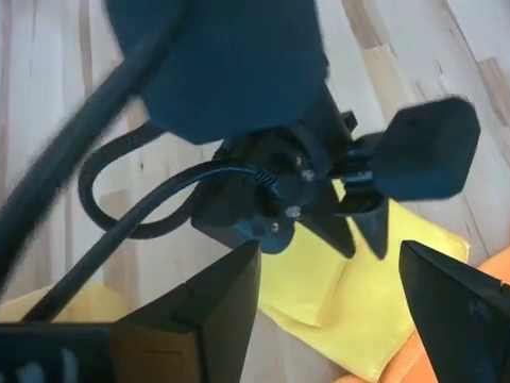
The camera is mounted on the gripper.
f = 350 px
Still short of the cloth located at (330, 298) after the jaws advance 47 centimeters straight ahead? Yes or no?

No

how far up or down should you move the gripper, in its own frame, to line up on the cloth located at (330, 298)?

16.4 centimeters down

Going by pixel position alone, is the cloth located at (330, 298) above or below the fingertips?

Below

